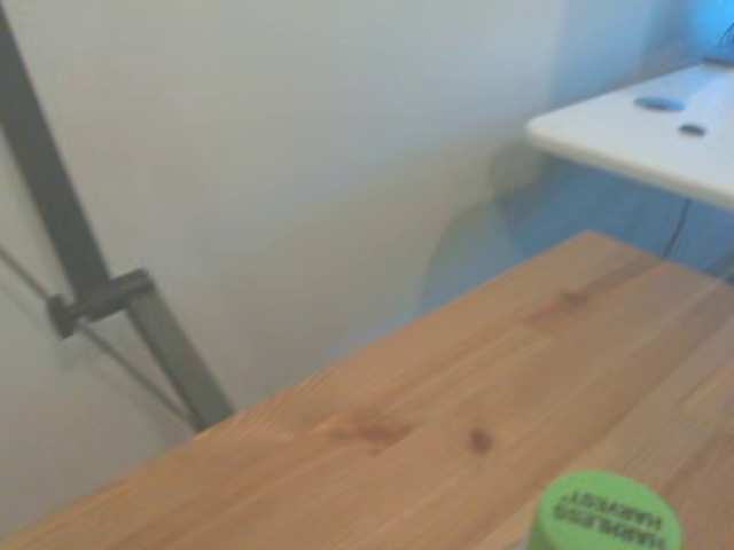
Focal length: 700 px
Operator: How much farther than the spot at pixel (400, 367) is the spot at pixel (404, 210) from the camera?
Robot: 36.7cm
Operator: Camera-to-white tabletop seen at (642, 131) range?
Robot: 82.8cm
Operator: Please report the distance between the lens and the spot at pixel (578, 266).
Robot: 59.7cm
Operator: What's the straight distance from the spot at pixel (404, 210) over to the white tabletop seen at (642, 131)?
Robot: 29.1cm
